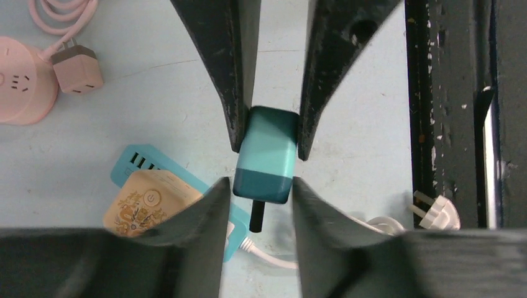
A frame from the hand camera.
<question>Where would the teal power strip be in the camera's coordinate system (x forward, y left, z up)? Give x, y, z in millimeters.</question>
<answer>(281, 130, -9)</answer>
